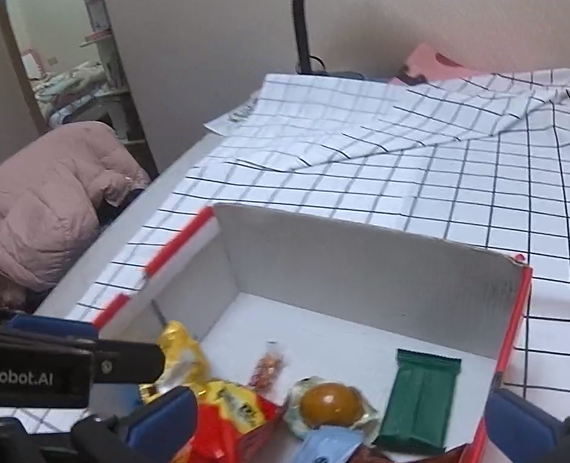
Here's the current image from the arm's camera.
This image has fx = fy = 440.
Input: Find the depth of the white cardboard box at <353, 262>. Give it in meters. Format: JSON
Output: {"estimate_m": 0.363}
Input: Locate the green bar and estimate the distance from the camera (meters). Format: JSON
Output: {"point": [419, 397], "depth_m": 0.317}
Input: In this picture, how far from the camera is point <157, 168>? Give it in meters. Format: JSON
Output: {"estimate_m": 1.446}
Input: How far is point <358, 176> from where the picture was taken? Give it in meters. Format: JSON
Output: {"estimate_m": 0.620}
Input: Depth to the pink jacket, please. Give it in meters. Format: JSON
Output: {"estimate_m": 0.960}
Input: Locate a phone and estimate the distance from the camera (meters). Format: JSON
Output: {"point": null, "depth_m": null}
